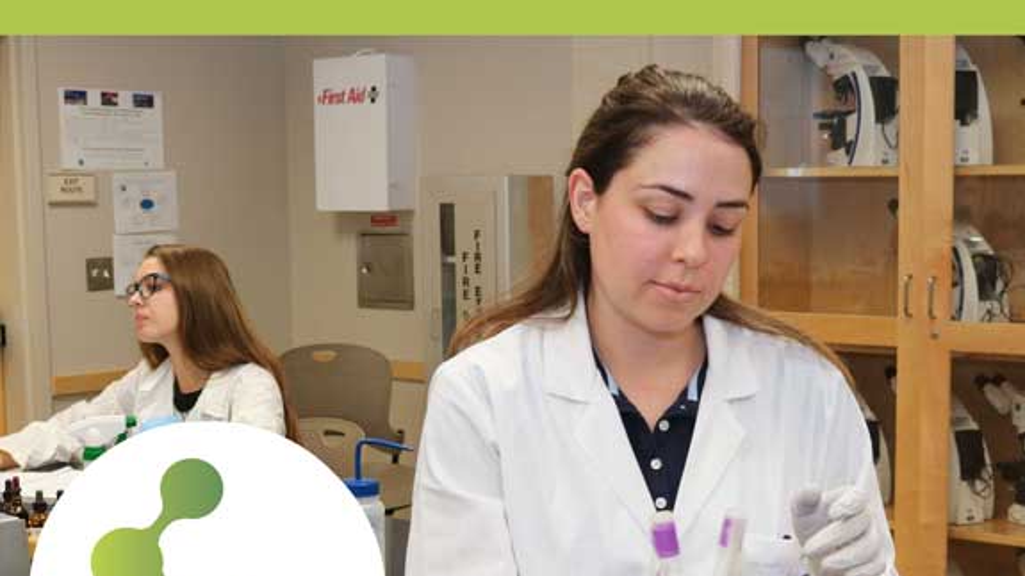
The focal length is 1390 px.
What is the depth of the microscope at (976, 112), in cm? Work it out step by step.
Opposite edges: (962, 46), (962, 165)
Actual size ≈ 26.9 cm
Size in pixels = 165 − 46 = 119 px
Distance from the camera = focal length × actual size / size in pixels = 1390 × 26.9 / 119 = 314.2 cm
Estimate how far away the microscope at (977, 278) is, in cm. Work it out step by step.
Opposite edges: (972, 225), (972, 322)
Actual size ≈ 21.9 cm
Size in pixels = 322 − 225 = 97 px
Distance from the camera = focal length × actual size / size in pixels = 1390 × 21.9 / 97 = 313.8 cm
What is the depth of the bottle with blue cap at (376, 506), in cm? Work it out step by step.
Opposite edges: (410, 446), (382, 558)
Actual size ≈ 18.3 cm
Size in pixels = √((410 − 382)² + (558 − 446)²) = 115 px
Distance from the camera = focal length × actual size / size in pixels = 1390 × 18.3 / 115 = 221.2 cm
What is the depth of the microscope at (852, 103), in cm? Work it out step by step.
Opposite edges: (845, 42), (865, 166)
Actual size ≈ 30.1 cm
Size in pixels = √((865 − 845)² + (166 − 42)²) = 126 px
Distance from the camera = focal length × actual size / size in pixels = 1390 × 30.1 / 126 = 332.1 cm
